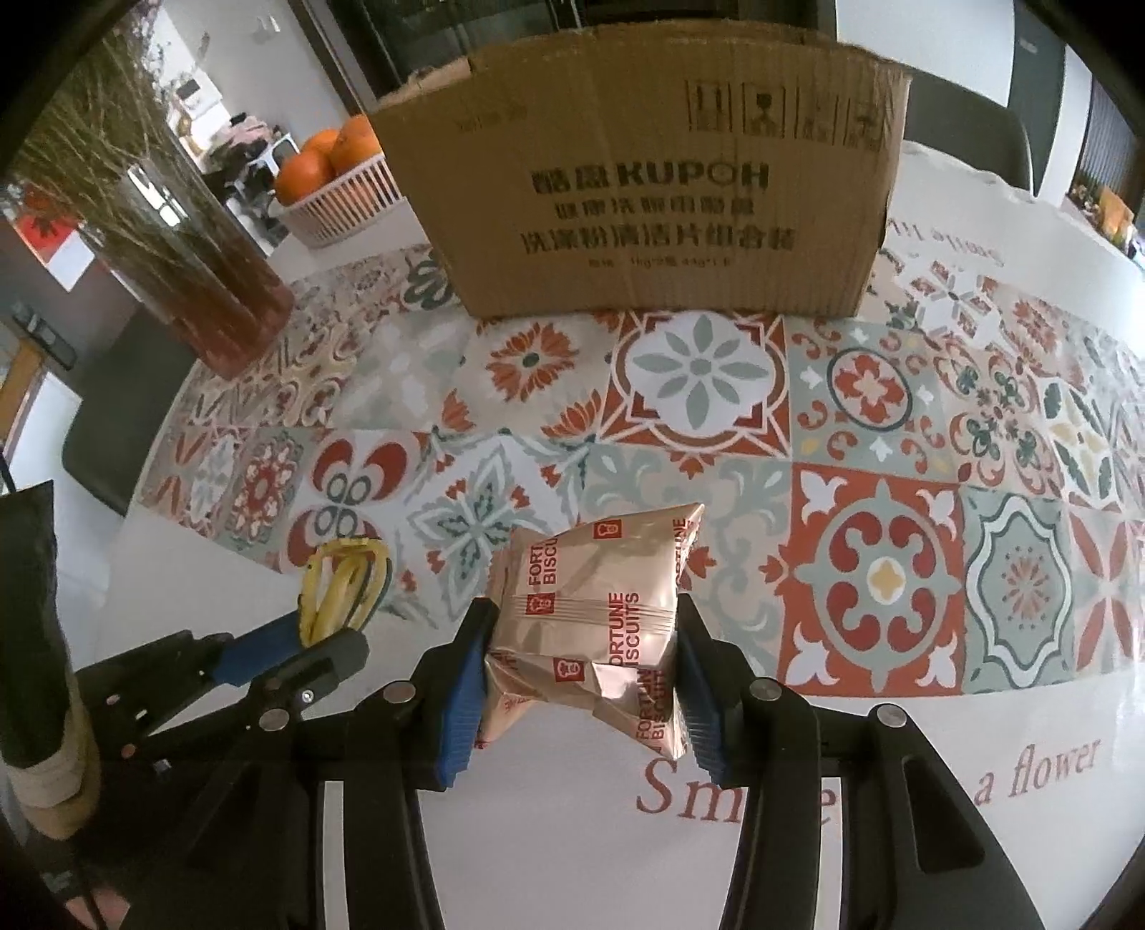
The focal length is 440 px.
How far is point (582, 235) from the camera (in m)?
0.187
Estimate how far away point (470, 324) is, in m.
0.262
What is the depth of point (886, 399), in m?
0.181
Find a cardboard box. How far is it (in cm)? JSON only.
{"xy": [717, 166], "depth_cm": 13.9}
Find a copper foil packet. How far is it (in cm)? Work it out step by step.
Pixel: (586, 599)
Endpoints: (499, 618), (675, 630)
Span in pixels = √((675 - 499)² + (630 - 618)²) = 176 px
Real span ≈ 4.1 cm
Depth = focal length · real span / span in pixels = 440 · 4.1 / 176 = 10.2 cm
